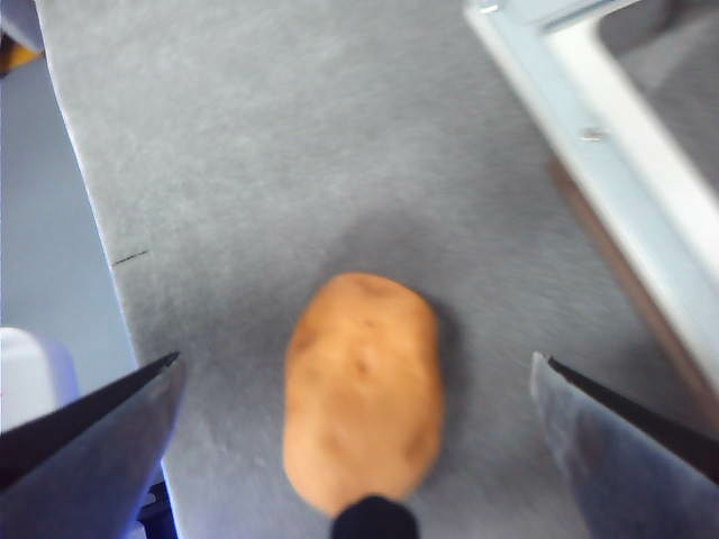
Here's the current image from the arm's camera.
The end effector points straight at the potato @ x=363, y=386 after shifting two millimetres to the left and thirty-one millimetres down.
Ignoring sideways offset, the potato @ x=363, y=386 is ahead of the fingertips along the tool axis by thirty-five millimetres.
